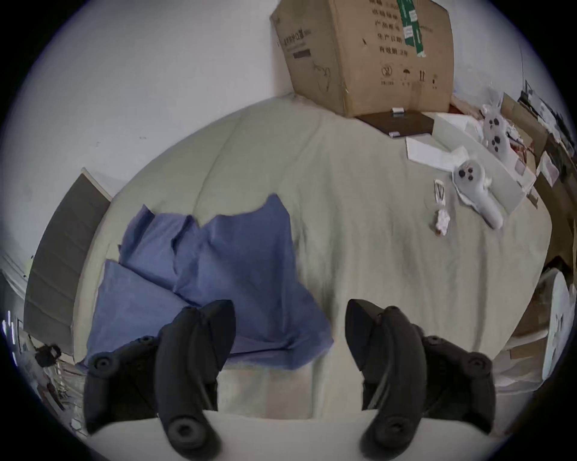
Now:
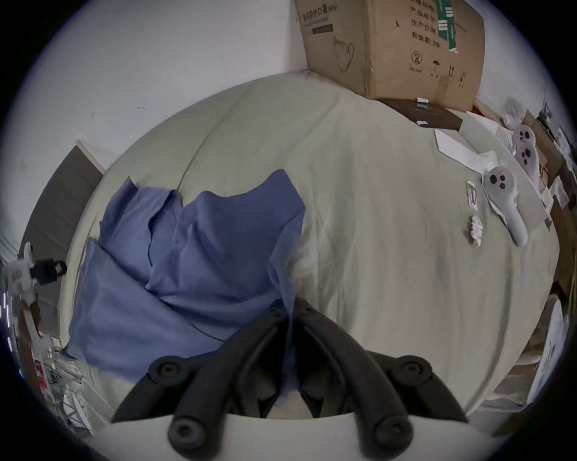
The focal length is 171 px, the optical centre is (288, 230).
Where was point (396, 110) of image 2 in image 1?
[372, 125]
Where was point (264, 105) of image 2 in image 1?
[257, 135]
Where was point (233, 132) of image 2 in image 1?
[233, 162]
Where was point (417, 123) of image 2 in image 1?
[390, 135]
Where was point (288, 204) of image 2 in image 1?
[282, 222]
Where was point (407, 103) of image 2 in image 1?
[382, 116]
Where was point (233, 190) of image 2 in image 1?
[239, 214]
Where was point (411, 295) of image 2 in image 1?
[382, 282]
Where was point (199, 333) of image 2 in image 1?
hidden
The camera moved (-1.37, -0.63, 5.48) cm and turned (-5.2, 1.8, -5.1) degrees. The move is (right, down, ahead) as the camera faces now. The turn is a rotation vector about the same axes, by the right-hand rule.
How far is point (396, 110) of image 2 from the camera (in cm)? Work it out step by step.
In image 1: (372, 125)
Lens distortion: too large to triangulate
Depth by eye ≈ 27.0 cm
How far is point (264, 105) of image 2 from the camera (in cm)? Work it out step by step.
In image 1: (257, 135)
Lens distortion: too large to triangulate
Depth by eye ≈ 35.3 cm
